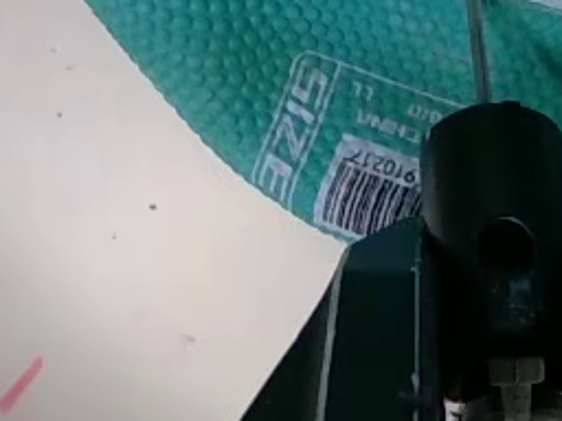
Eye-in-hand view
Where along the depth axis is pixel (20, 53), counting from the camera in centimeters? Reply in plain English. As far as I can tell, pixel (20, 53) is 22.3 centimeters from the camera.
How far does pixel (25, 415) lie from the point of view of this shot in centimeters? Reply in plain English. The distance from the camera to pixel (25, 415) is 19.8 centimeters.
Compute the norm of the vector from pixel (486, 323) to pixel (25, 415). In centimeters, please. Reply in plain English. Pixel (25, 415) lies at a distance from pixel (486, 323) of about 14.0 centimeters.
Pixel (420, 123) further away than pixel (422, 262)? Reply YES or NO. YES
From the camera, how far is pixel (407, 257) in centimeters? Reply in plain English. The z-distance from the camera to pixel (407, 257) is 8.4 centimeters.
Tell me the distance from the viewpoint to pixel (431, 137). In centimeters, please. Reply in plain English. From where the picture was taken, pixel (431, 137) is about 9.8 centimeters away.
